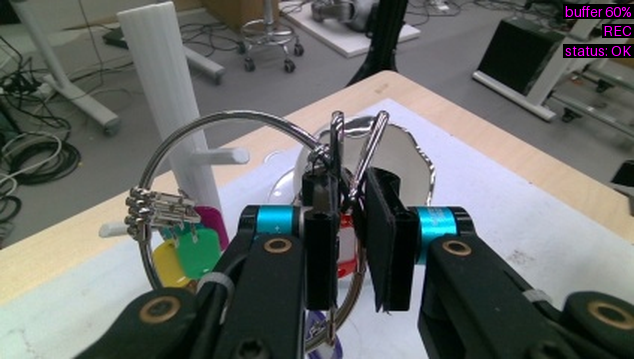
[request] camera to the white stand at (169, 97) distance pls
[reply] As far as I can tell, the white stand at (169, 97) is 138mm from the camera.
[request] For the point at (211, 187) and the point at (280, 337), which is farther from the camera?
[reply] Between the point at (211, 187) and the point at (280, 337), the greater distance from the camera belongs to the point at (211, 187).
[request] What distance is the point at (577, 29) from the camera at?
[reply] The camera is separated from the point at (577, 29) by 1469mm.
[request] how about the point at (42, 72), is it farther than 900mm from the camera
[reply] Yes.
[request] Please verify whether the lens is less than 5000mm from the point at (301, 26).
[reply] Yes.
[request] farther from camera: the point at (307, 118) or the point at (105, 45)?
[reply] Measured from the camera, the farther of the point at (307, 118) and the point at (105, 45) is the point at (105, 45).
